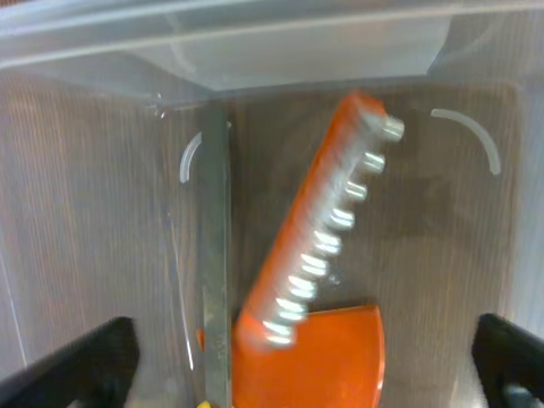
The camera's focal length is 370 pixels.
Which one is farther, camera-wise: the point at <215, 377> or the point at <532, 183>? the point at <215, 377>
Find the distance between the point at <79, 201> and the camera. approx. 21.0 centimeters
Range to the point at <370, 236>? approx. 17.0 centimeters
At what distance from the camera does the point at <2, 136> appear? approx. 21.4 centimeters
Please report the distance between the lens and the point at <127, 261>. approx. 21.0 centimeters
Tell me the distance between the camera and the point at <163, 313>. approx. 21.0 centimeters
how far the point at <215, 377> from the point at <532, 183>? approx. 18.7 centimeters
